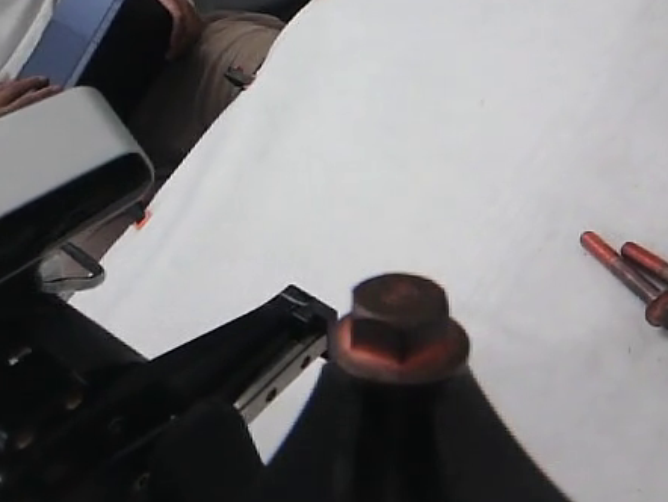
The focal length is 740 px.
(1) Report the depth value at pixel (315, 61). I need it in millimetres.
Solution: 693 millimetres
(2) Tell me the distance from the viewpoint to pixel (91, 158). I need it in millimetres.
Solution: 165 millimetres
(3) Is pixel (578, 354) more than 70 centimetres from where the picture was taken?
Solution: no
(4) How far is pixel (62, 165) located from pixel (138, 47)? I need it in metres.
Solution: 0.956 metres
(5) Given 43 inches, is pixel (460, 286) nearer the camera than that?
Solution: yes
